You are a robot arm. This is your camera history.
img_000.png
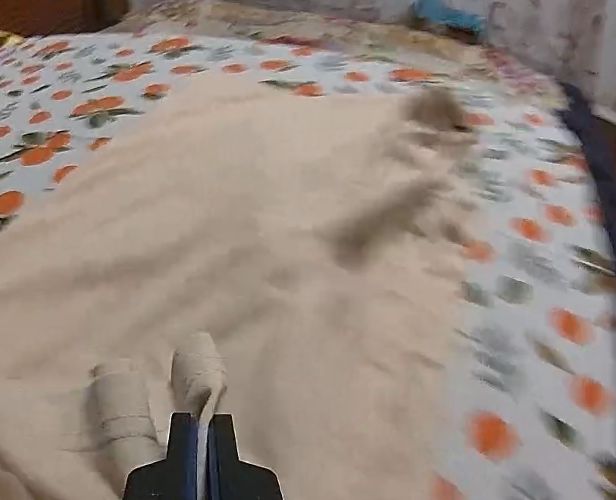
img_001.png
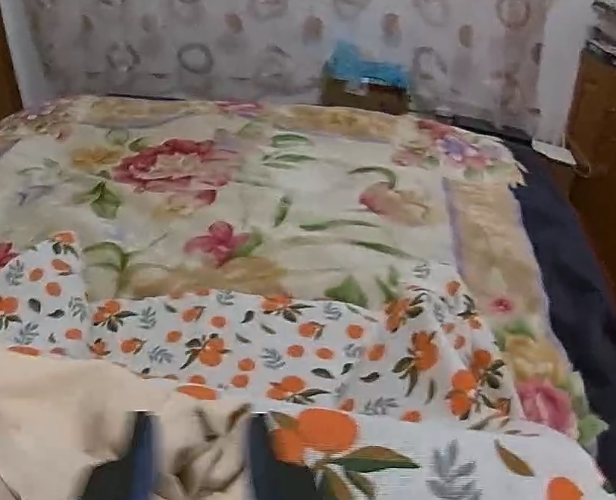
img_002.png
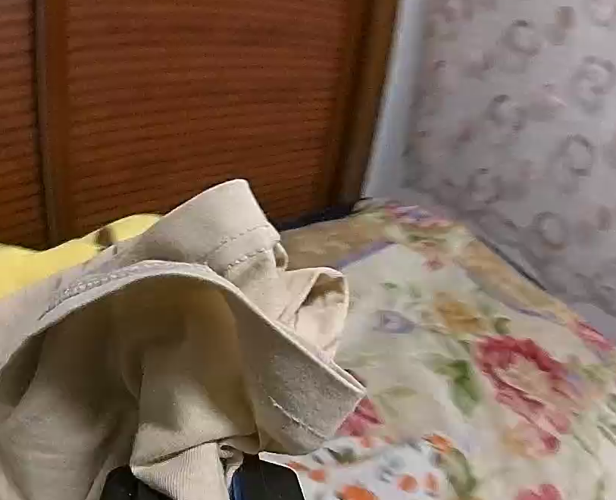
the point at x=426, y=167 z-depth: 201.9 cm
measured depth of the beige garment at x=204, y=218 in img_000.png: 20.6 cm
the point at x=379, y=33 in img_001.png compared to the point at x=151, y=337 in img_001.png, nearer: the point at x=151, y=337 in img_001.png
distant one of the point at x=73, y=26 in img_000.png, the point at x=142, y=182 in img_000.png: the point at x=73, y=26 in img_000.png
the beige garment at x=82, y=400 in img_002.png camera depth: 11.4 cm
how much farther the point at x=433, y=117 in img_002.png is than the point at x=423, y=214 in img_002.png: 75.3 cm
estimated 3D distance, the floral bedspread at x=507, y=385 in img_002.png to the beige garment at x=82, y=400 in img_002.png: 75.3 cm
